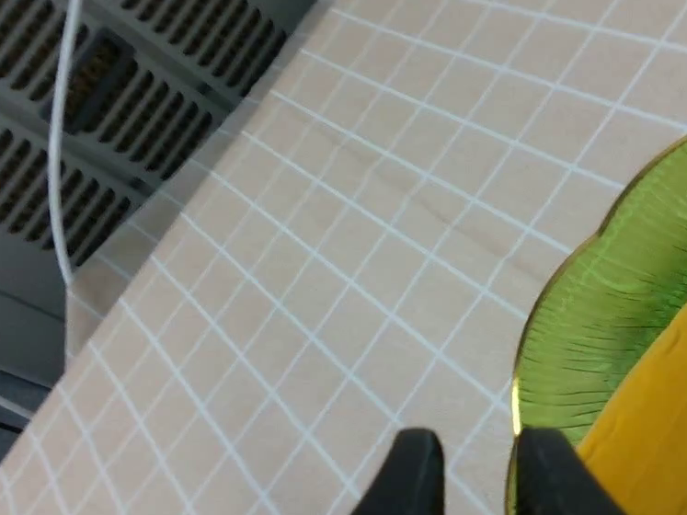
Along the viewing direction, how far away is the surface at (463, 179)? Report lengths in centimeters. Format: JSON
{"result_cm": 43.9}
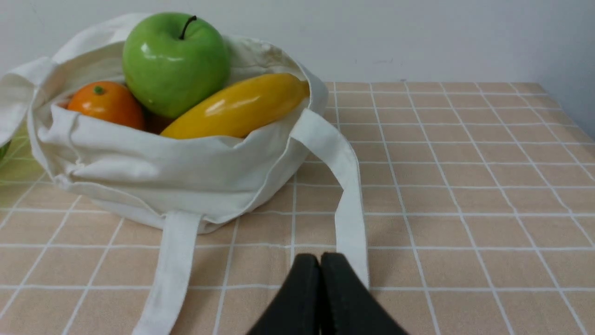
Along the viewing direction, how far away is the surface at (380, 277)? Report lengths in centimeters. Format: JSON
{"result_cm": 30.1}
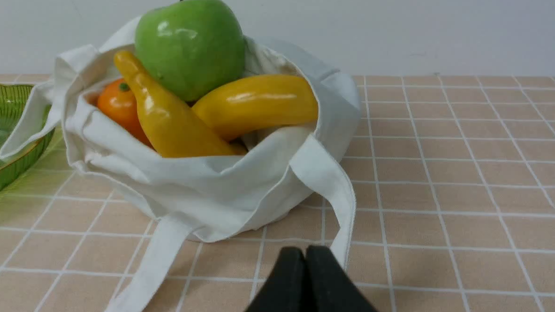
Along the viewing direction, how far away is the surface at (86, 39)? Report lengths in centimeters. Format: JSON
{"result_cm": 54.4}
